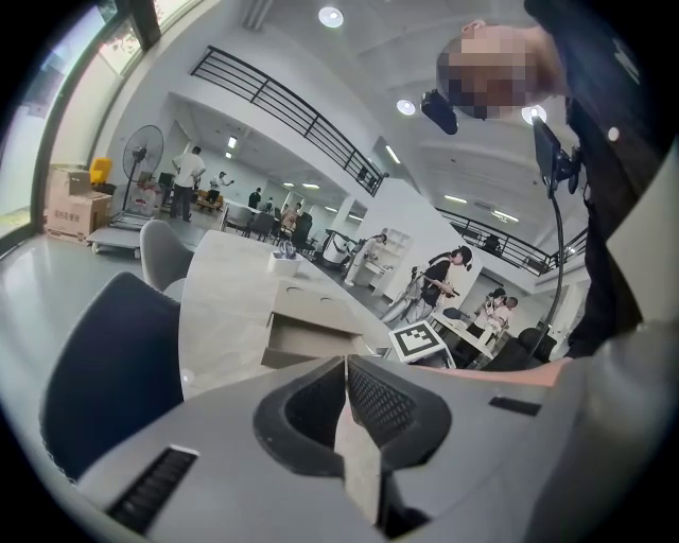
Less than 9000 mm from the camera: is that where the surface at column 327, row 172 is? Yes.
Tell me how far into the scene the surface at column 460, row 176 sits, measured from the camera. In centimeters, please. The depth is 499.0 cm.
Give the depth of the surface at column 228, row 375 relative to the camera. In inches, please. I'd say 7.4 in.
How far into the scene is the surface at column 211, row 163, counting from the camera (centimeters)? Looks like 397.7 cm.
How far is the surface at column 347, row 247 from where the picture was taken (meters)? Roughly 4.607 m.
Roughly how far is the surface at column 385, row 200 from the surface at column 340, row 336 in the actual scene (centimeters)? Around 506.9 cm.
